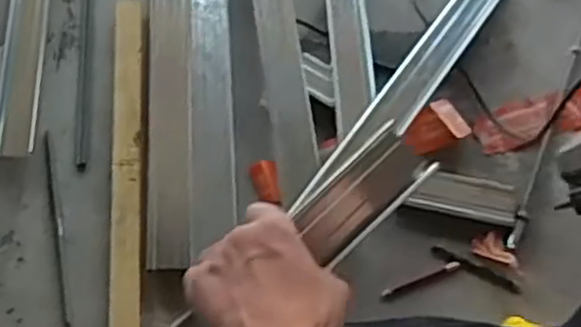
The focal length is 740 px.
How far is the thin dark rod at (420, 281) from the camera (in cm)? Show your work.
Opposite edges: (381, 299), (460, 263)
True span ≈ 9.4 cm
Span in the image = √((460 - 381)² + (299 - 263)²) = 87 px
Distance = focal length × true span / span in the image = 740 × 9.4 / 87 = 80.0 cm
